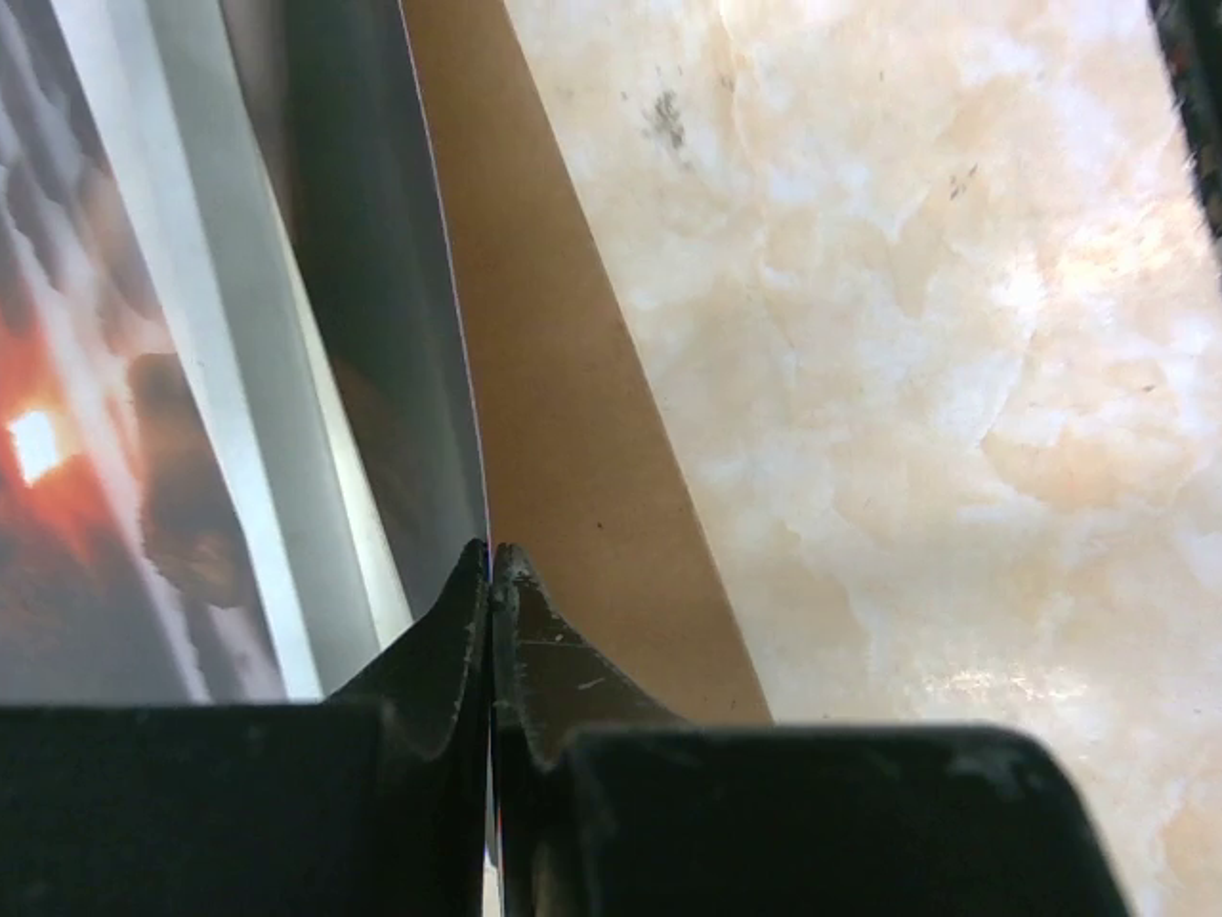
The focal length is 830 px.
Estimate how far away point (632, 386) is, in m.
0.181
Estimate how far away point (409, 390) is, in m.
0.203
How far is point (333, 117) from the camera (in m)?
0.194
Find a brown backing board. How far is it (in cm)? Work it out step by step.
Pixel: (592, 507)
Opposite edges: (478, 401), (632, 343)
Apparent span = sqrt((632 - 478)**2 + (401 - 343)**2) = 165 px
True span ~ 3.9 cm
Depth = focal length * true span / apparent span = 830 * 3.9 / 165 = 19.6 cm
